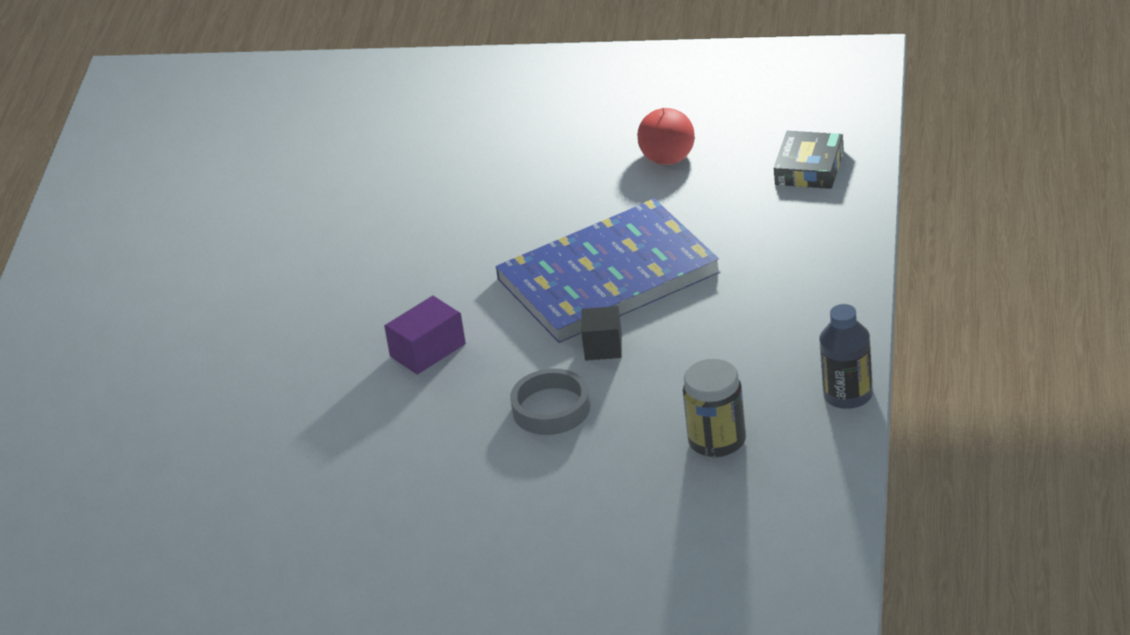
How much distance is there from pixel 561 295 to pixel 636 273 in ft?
0.319

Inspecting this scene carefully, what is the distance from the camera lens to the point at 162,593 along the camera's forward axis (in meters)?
3.340

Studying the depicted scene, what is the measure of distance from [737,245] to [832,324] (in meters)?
0.340

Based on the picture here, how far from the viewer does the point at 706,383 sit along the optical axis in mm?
3369

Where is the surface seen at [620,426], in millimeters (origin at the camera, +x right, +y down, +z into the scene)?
(64, 126, 3480)

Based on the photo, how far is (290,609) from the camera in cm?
329.7

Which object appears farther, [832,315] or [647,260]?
[647,260]

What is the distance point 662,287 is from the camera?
143.80 inches

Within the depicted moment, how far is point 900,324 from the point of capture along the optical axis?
16.075 feet

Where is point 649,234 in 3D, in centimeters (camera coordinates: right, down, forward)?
(10.5, -10.4, 372.8)

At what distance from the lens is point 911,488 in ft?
15.057

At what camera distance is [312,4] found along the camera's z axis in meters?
5.862

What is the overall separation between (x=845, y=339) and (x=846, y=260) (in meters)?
0.288

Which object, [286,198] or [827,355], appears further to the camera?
[286,198]

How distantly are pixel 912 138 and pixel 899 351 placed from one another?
59.0 cm

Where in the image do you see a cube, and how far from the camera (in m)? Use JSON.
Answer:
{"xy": [601, 332], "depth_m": 3.554}

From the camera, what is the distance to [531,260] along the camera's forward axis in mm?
3711

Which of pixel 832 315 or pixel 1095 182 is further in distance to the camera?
pixel 1095 182
